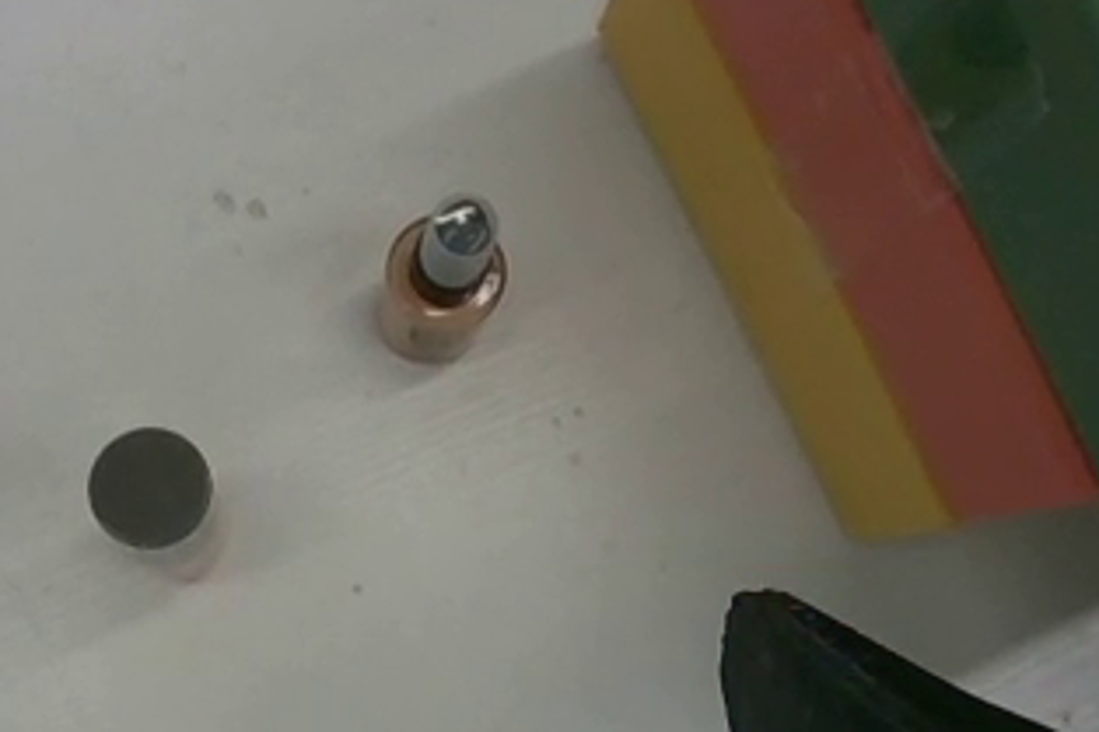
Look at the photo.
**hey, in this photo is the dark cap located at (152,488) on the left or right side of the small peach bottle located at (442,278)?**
Left

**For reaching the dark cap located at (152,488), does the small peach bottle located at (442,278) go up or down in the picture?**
Down

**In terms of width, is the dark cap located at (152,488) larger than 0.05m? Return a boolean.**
False

